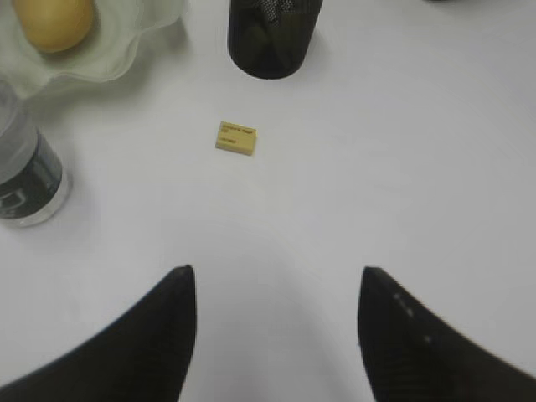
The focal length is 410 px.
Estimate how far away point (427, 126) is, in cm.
39.0
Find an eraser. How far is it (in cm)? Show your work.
Pixel: (236, 138)
Endpoints: (218, 134), (255, 143)
Apparent span = √((255 - 218)² + (143 - 134)²) = 38 px
True span ≈ 3.2 cm
Depth = focal length × true span / apparent span = 410 × 3.2 / 38 = 34.5 cm
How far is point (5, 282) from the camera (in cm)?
28.5
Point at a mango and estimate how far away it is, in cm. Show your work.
Pixel: (53, 20)
Endpoints: (22, 26), (91, 26)
Apparent span = 91 - 22 = 69 px
True span ≈ 5.9 cm
Depth = focal length × true span / apparent span = 410 × 5.9 / 69 = 35.1 cm
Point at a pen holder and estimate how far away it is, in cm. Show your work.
Pixel: (272, 34)
Endpoints: (227, 39), (310, 39)
Apparent span = 310 - 227 = 83 px
True span ≈ 7.4 cm
Depth = focal length × true span / apparent span = 410 × 7.4 / 83 = 36.6 cm
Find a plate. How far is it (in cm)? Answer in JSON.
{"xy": [113, 59], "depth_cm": 33.8}
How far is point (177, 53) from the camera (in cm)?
38.1
